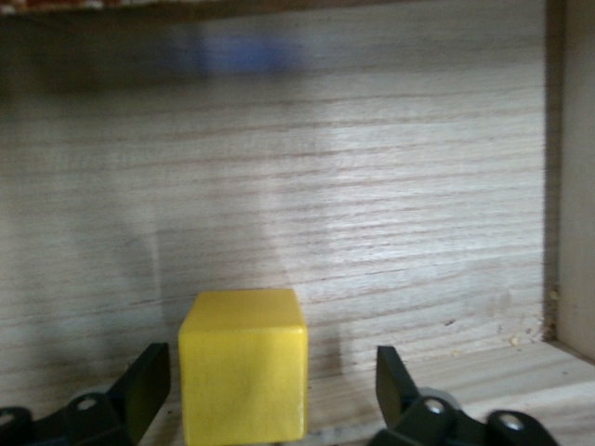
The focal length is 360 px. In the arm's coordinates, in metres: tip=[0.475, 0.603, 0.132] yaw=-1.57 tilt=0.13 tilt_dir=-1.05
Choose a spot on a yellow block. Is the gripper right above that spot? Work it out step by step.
Yellow block: pixel (243, 338)
Going straight down, the gripper lands at: (276, 355)
Offset right in the picture ≈ -0.013 m
Offset up in the picture ≈ 0.020 m
Picture right, in the arm's axes = (cos(yaw), sin(yaw)) = (cos(-1.57), sin(-1.57)) = (0.001, -1.000)
Picture up, in the arm's axes = (-sin(yaw), cos(yaw)) = (1.000, 0.001)
Move = offset right · picture right + offset up · picture up = -0.013 · (0.001, -1.000) + 0.020 · (1.000, 0.001) = (0.020, 0.013) m
Target = tip + move = (0.475, 0.603) + (0.020, 0.013) = (0.495, 0.616) m
Length of the move = √(0.020² + 0.013²) = 0.024 m
Lined up (within 0.02 m)? 0.024 ≥ 0.02, so no
